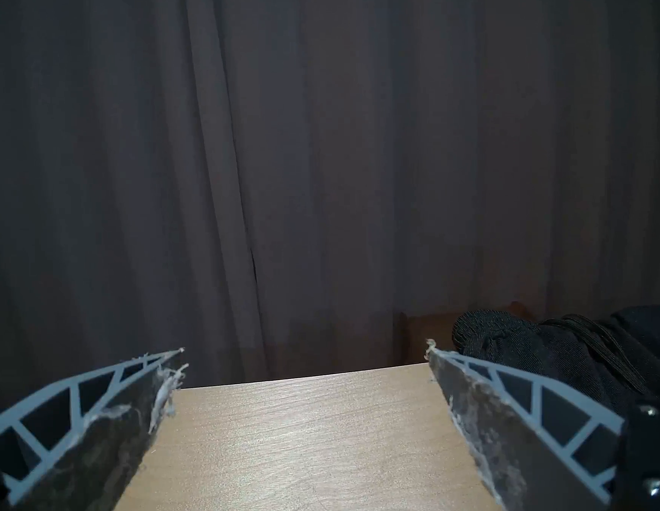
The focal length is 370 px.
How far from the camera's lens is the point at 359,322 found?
112.1cm

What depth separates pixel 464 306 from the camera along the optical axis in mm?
1149

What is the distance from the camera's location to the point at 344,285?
1078 millimetres

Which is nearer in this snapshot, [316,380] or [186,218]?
[316,380]

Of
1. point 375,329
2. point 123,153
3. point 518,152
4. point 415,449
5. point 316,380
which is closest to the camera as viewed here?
point 415,449

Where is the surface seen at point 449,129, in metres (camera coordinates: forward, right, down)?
(0.967, 0.319, -0.336)

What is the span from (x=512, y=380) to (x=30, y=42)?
1196 mm

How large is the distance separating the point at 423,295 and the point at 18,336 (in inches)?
50.12

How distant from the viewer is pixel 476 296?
1.141m

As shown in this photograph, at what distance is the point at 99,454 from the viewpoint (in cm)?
6.8

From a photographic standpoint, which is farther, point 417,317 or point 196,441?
point 417,317

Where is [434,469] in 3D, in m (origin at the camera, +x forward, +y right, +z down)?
(0.262, 0.079, 0.160)

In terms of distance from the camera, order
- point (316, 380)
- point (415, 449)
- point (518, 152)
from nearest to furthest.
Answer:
point (415, 449)
point (316, 380)
point (518, 152)

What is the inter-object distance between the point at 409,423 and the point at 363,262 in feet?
2.486

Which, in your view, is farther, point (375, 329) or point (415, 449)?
point (375, 329)

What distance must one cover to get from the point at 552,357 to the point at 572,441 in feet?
1.020

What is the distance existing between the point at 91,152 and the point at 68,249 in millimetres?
280

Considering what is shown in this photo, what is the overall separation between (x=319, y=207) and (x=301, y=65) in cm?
36.1

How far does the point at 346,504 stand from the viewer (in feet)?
0.792

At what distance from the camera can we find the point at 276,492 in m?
0.253

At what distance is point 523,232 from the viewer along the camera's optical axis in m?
1.066

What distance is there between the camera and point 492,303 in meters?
1.147

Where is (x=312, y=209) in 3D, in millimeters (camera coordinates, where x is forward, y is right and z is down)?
(996, -46, -125)
